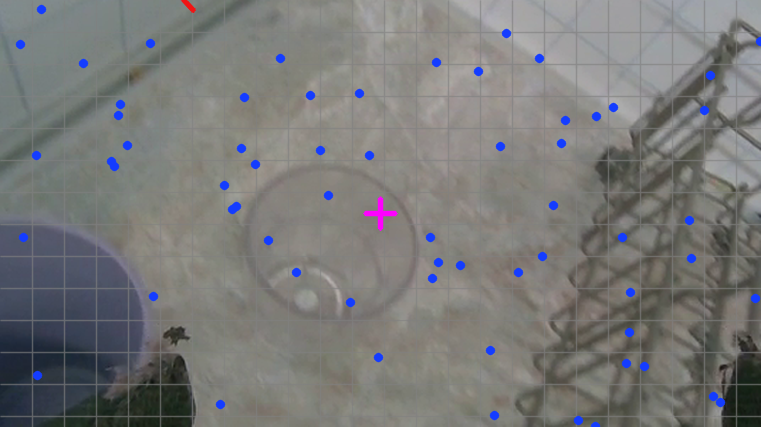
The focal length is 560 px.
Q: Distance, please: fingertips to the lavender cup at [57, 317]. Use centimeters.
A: 21.1
